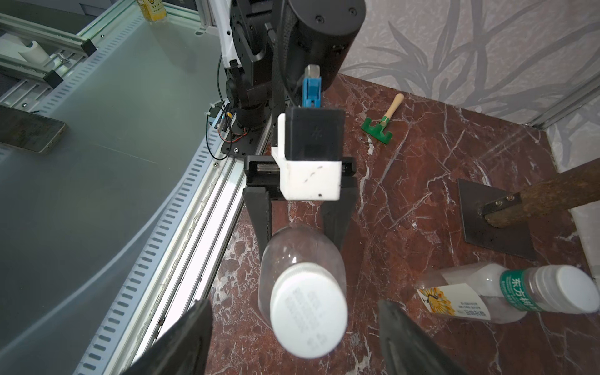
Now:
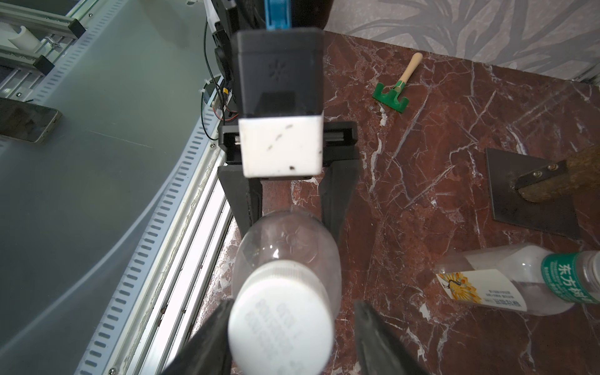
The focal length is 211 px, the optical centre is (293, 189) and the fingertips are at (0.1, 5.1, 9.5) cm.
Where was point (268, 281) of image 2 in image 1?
[301, 275]
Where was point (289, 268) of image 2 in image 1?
[313, 268]
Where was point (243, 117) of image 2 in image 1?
[289, 159]
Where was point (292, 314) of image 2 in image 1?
[319, 299]
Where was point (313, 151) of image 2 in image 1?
[335, 184]
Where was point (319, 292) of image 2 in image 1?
[337, 286]
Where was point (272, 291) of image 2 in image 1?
[305, 282]
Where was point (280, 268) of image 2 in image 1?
[307, 267]
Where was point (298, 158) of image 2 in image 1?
[324, 189]
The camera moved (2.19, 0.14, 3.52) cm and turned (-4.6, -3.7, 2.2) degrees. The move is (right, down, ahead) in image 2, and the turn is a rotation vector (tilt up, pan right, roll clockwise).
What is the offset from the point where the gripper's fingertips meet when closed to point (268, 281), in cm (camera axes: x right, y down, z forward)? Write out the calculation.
Match in image 1: (301, 275)
Lens distortion: small
Corrected for the turn = (301, 275) rotated by (4.6, 3.7, -2.2) degrees = (317, 256)
Parallax in x = 317 - 268 = 49 px
Pixels from centre = 317 - 293 = 24 px
Depth = (focal length × move right - pixels from centre × move ahead) / parallax = (211 × 2.19 - 24 × 3.52) / 49 = (462.09 - 84.48) / 49 = 377.61 / 49 = 7.7 cm
Right of the camera ≈ -0.9 cm
Down from the camera ≈ 3.1 cm
Offset = (right, down, depth) - fingertips = (-0.9, 3.1, 7.7) - (0.1, 5.1, 9.5) = (-1.0, -2.0, -1.8) cm
Between the fingers? no
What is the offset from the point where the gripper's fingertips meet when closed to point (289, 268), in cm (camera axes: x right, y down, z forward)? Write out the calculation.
Match in image 1: (313, 268)
Lens distortion: small
Corrected for the turn = (313, 268) rotated by (4.6, 3.7, -2.2) degrees = (329, 249)
Parallax in x = 329 - 289 = 40 px
Pixels from centre = 329 - 293 = 36 px
Depth = (focal length × move right - pixels from centre × move ahead) / parallax = (211 × 2.19 - 36 × 3.52) / 40 = (462.09 - 126.72) / 40 = 335.37 / 40 = 8.4 cm
Right of the camera = (x - centre x) × depth / focal length = (289 - 293) × 8.4 / 211 = -0.2 cm
Down from the camera = (y - centre y) × depth / focal length = (268 - 189) × 8.4 / 211 = 3.1 cm
Offset = (right, down, depth) - fingertips = (-0.2, 3.1, 8.4) - (0.1, 5.1, 9.5) = (-0.3, -2.0, -1.1) cm
Between the fingers? no
